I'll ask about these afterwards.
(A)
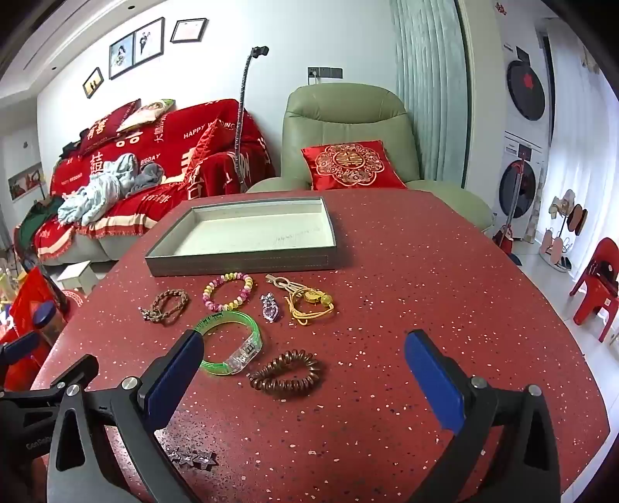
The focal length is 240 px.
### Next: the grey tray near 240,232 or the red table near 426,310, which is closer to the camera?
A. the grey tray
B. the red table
B. the red table

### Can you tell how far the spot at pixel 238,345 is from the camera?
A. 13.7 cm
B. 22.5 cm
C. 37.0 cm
B. 22.5 cm

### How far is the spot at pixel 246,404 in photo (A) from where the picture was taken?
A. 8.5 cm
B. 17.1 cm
B. 17.1 cm

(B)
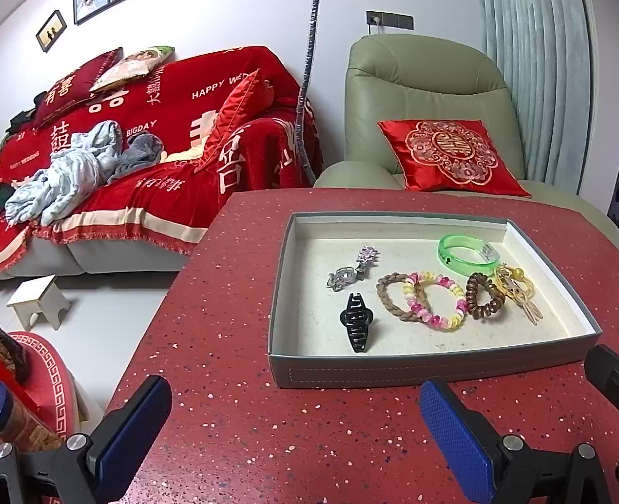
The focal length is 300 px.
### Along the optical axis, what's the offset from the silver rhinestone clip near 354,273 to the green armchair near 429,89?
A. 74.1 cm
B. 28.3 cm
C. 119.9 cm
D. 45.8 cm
A. 74.1 cm

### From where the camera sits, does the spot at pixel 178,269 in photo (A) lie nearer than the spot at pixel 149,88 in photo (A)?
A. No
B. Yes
B. Yes

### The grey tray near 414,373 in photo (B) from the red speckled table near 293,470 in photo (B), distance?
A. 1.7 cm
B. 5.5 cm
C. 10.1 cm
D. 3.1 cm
C. 10.1 cm

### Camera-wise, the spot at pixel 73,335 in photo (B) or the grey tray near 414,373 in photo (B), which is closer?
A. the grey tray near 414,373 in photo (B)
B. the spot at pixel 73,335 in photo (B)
A. the grey tray near 414,373 in photo (B)

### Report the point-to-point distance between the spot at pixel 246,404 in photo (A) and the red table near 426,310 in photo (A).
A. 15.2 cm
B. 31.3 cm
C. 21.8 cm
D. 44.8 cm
C. 21.8 cm

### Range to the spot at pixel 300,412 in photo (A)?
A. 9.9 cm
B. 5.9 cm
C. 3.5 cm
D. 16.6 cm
D. 16.6 cm

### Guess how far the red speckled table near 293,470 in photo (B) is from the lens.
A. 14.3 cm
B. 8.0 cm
A. 14.3 cm

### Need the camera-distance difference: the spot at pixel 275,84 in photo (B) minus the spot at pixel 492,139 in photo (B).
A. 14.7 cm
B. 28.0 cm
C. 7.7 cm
B. 28.0 cm

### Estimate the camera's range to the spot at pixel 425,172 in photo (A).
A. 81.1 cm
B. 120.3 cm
B. 120.3 cm

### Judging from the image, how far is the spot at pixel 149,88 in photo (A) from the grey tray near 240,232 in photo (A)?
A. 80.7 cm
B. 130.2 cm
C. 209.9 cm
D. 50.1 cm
C. 209.9 cm

